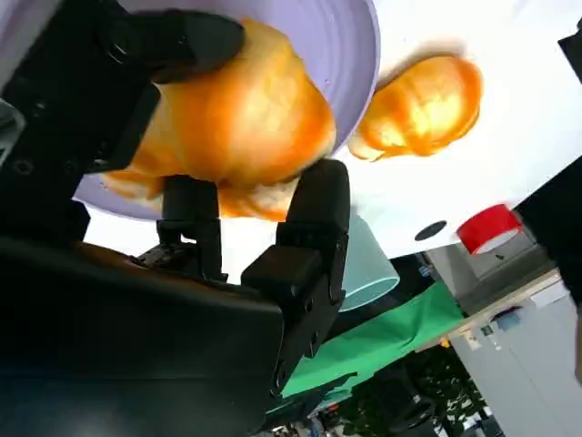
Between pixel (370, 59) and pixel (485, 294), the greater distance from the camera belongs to pixel (485, 294).
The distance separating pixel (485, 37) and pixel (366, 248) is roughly 20.0 cm.
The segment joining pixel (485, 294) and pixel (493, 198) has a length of 172.3 cm.
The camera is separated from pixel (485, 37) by 25.6 cm.
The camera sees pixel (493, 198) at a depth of 55.6 cm.
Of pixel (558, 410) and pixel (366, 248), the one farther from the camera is pixel (558, 410).
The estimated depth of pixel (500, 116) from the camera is 35.7 cm.
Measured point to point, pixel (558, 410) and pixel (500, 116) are 222.3 cm apart.
